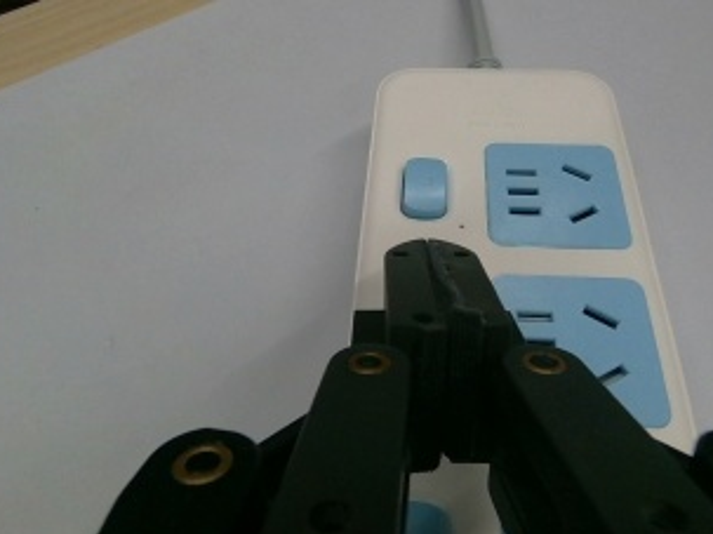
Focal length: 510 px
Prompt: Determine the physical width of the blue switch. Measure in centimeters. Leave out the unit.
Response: 1.1

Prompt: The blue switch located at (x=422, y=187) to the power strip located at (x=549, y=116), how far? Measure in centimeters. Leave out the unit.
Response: 4.6

